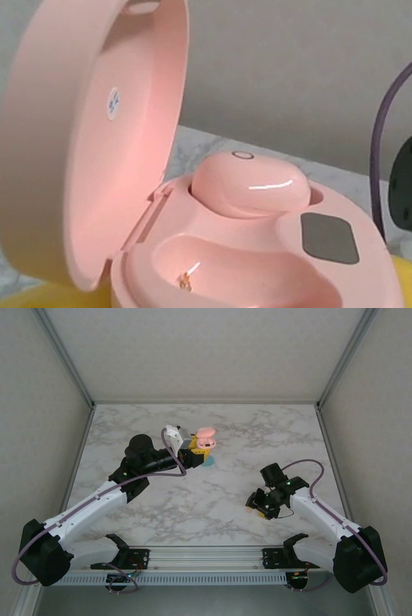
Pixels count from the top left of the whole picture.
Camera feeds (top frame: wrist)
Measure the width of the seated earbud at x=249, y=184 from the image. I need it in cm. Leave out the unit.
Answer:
1.1
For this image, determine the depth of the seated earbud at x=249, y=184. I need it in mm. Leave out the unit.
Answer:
84
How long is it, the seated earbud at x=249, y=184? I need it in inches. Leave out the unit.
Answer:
0.8
